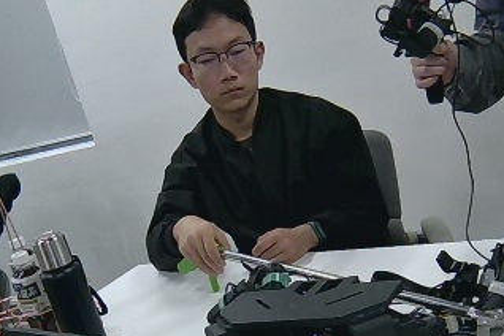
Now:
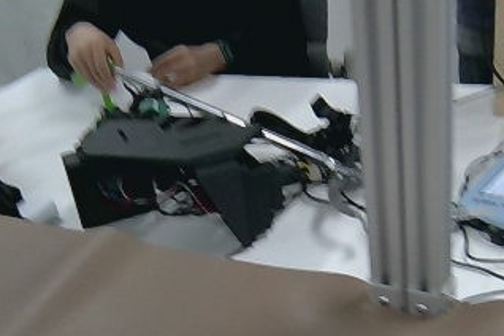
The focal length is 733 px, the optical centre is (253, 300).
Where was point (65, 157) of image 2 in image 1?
[208, 330]
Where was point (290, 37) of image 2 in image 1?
[373, 214]
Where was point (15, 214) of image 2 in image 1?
out of view
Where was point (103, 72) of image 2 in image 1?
[214, 256]
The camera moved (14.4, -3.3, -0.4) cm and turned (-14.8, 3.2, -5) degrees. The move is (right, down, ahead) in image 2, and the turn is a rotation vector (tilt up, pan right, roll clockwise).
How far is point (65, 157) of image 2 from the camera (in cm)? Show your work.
In image 1: (208, 330)
Lens distortion: small
Without the rotation = (208, 330) rotated by (14.8, -3.2, 5) degrees = (171, 132)
Disparity in x = 171 - 65 = 106 px
Pixels from centre = 171 - 253 = -82 px
Depth = (focal length * move right - pixels from centre * move ahead) / disparity = (733 * 14.4 - (-82) * (-0.4)) / 106 = (10555.2 - 32.8) / 106 = 10522.4 / 106 = 99.3 cm
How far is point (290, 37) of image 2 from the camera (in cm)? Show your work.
In image 1: (373, 214)
Lens distortion: small
Without the rotation = (373, 214) rotated by (14.8, -3.2, 5) degrees = (354, 23)
Disparity in x = 354 - 290 = 64 px
Pixels from centre = 354 - 253 = 101 px
Depth = (focal length * move right - pixels from centre * move ahead) / disparity = (733 * 14.4 - 101 * (-0.4)) / 64 = (10555.2 - (-40.4)) / 64 = 10595.6 / 64 = 165.6 cm
